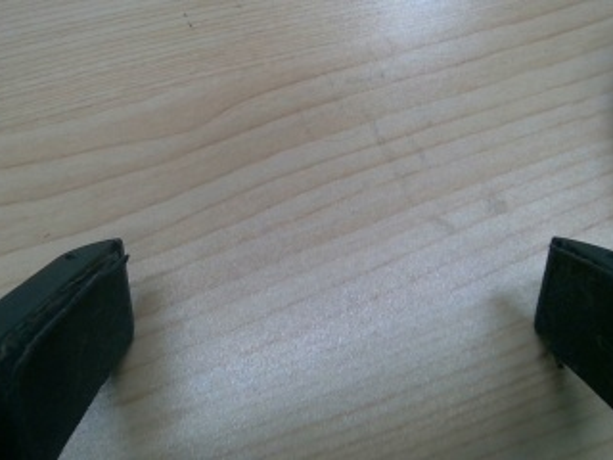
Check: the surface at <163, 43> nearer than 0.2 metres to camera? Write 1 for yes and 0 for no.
1

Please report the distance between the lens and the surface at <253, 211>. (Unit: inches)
4.4 inches

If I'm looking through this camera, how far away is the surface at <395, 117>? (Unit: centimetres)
12.8 centimetres

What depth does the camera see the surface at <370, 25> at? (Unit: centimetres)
14.5 centimetres

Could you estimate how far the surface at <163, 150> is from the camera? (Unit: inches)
4.8 inches

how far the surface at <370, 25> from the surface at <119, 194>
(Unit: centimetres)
10.1 centimetres

